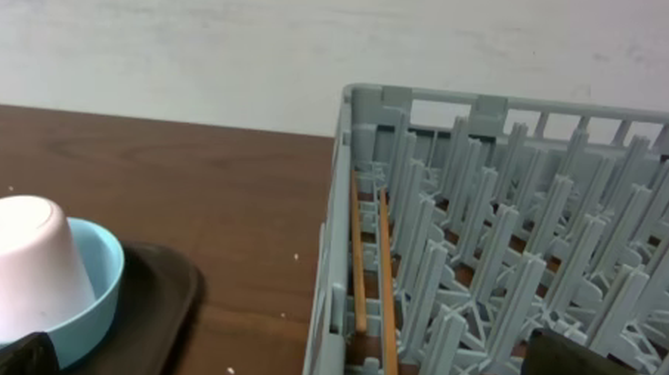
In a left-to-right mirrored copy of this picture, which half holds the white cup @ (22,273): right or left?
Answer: right
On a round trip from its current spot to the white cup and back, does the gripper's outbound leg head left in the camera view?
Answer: yes
